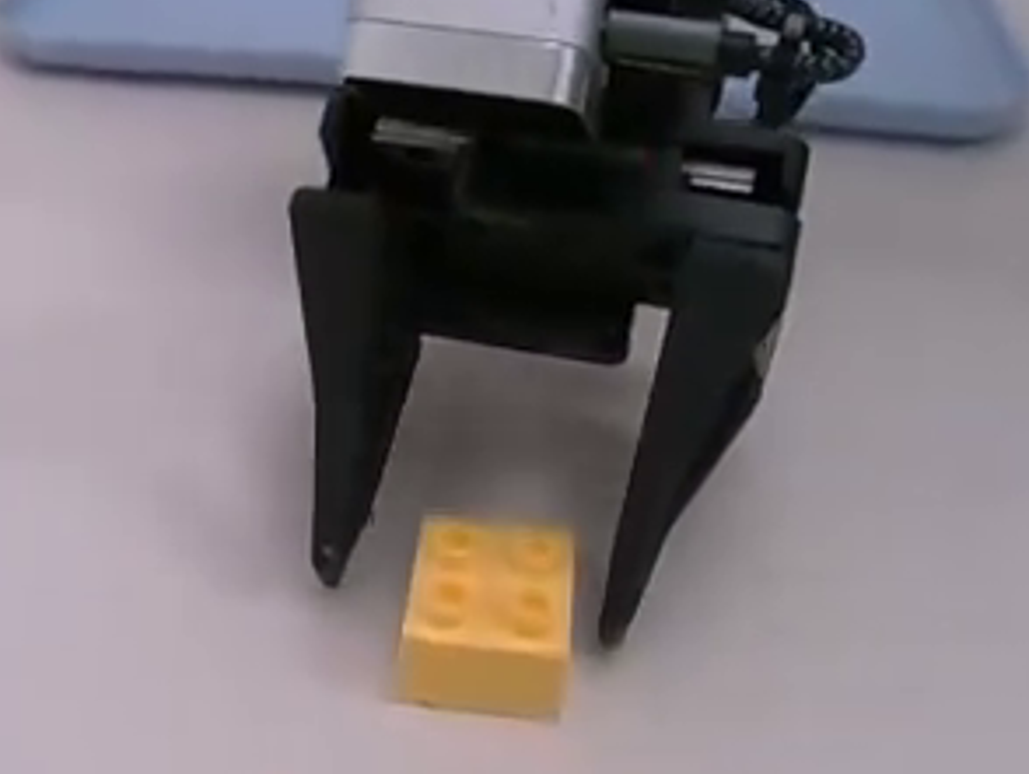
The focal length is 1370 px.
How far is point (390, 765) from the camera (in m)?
0.259
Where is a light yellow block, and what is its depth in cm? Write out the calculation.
Location: (491, 586)
Endpoints: (480, 709), (497, 527)
Size in pixels = √((497 - 480)² + (709 - 527)²) = 183 px
Real size ≈ 3.7 cm
Depth = focal length × real size / size in pixels = 1370 × 3.7 / 183 = 27.7 cm
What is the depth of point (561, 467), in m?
0.330
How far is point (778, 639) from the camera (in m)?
0.287
